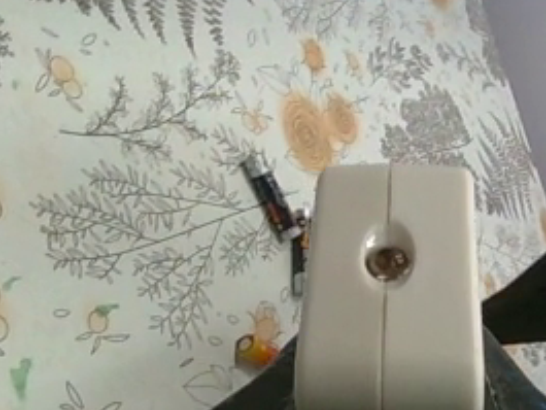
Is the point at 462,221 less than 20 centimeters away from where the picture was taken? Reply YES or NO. YES
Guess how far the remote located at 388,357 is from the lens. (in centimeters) 7.9 centimeters
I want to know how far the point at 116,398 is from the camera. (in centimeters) 28.5 centimeters
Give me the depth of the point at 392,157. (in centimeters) 50.2 centimeters
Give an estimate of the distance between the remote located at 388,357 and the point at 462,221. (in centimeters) 1.9 centimeters
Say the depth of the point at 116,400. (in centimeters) 28.5 centimeters
